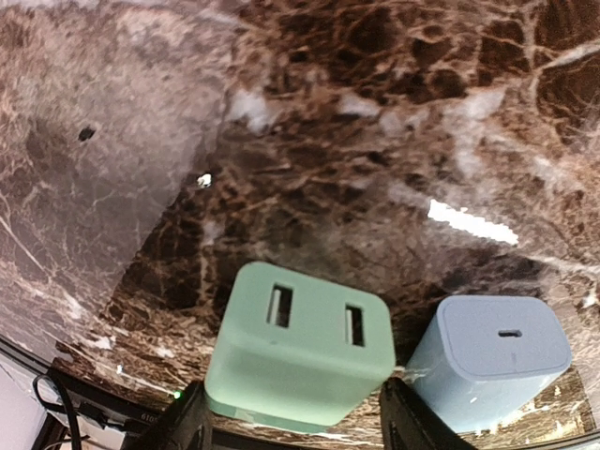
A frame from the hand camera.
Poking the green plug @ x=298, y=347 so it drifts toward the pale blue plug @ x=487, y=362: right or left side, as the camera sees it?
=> left
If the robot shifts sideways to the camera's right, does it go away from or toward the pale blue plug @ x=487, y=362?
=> toward
